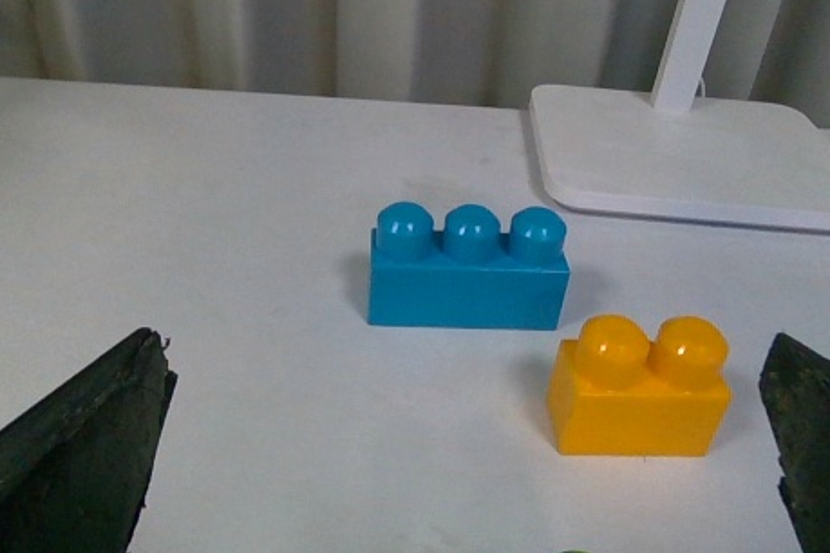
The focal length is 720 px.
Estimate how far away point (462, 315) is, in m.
0.358
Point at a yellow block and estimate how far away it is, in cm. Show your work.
Pixel: (626, 394)
Edges: (550, 385), (726, 385)
Apparent size = 726 - 550 = 176 px
Actual size: about 6.9 cm
Distance = focal length * actual size / apparent size = 720 * 6.9 / 176 = 28.2 cm
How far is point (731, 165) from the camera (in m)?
0.488
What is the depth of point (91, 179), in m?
0.466
